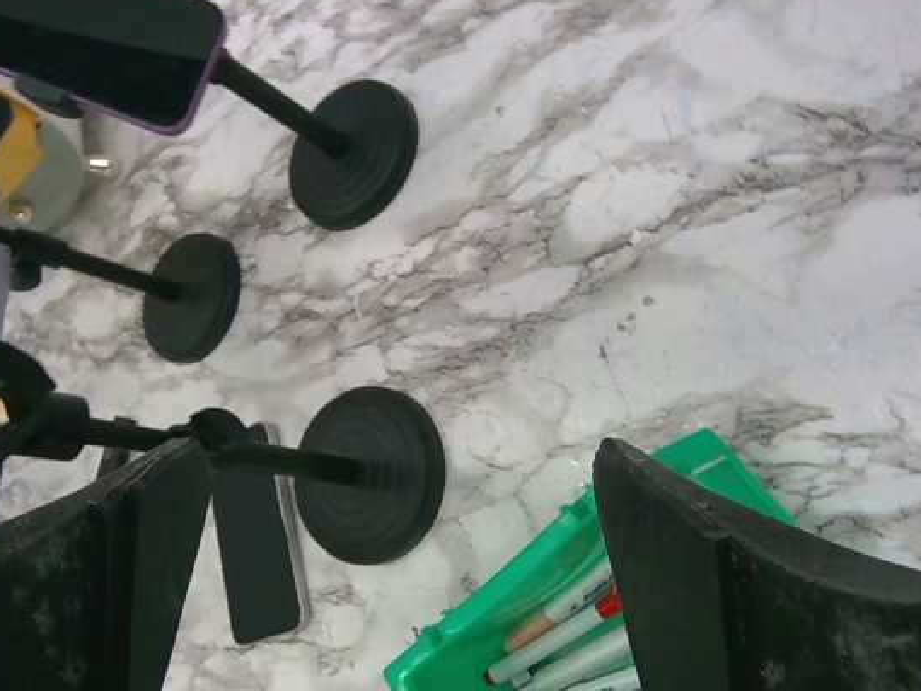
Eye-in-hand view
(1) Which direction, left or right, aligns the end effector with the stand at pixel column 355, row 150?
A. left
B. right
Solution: A
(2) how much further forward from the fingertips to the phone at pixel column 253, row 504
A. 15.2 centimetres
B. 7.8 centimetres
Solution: A
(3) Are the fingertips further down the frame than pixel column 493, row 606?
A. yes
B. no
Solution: B
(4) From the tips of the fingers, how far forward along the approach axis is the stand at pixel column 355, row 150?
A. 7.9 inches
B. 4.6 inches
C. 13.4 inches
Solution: C
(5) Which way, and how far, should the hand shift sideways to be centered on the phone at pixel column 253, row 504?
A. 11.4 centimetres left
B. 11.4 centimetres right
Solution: A
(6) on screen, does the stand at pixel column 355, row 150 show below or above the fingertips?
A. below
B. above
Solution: B
